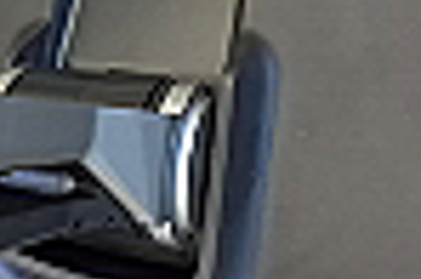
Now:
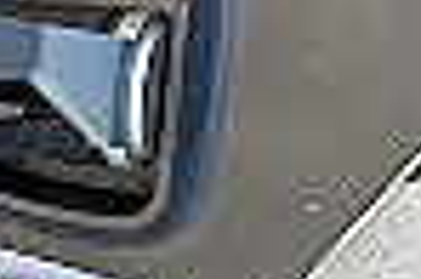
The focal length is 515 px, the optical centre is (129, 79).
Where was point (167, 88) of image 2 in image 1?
[213, 161]
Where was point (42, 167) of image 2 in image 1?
[81, 236]
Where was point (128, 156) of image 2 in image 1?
[173, 230]
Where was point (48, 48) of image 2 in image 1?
[99, 129]
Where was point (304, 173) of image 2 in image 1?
[356, 253]
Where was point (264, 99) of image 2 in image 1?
[312, 174]
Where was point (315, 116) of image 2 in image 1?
[366, 194]
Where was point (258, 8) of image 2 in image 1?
[304, 82]
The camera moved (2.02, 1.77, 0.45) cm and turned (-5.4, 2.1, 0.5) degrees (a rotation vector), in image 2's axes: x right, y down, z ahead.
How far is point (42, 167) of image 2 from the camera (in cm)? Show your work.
In image 1: (81, 236)
Lens distortion: small
Corrected for the turn = (81, 236) rotated by (5.4, -2.1, -0.5) degrees = (64, 185)
Shift in x = 64 - 42 = 22 px
Pixels from centre = 64 - 129 = -65 px
Depth = (focal length * move right - pixels from centre * move ahead) / shift = (515 * 2.02 - (-65) * 0.45) / 22 = (1040.3 - (-29.25)) / 22 = 1069.55 / 22 = 48.6 cm
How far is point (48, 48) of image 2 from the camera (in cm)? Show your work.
In image 1: (99, 129)
Lens distortion: small
Corrected for the turn = (99, 129) rotated by (5.4, -2.1, -0.5) degrees = (80, 81)
Shift in y = 81 - 48 = 33 px
Pixels from centre = 81 - 79 = 2 px
Depth = (focal length * move down - pixels from centre * move ahead) / shift = (515 * 1.77 - 2 * 0.45) / 33 = (911.55 - 0.9) / 33 = 910.65 / 33 = 27.6 cm
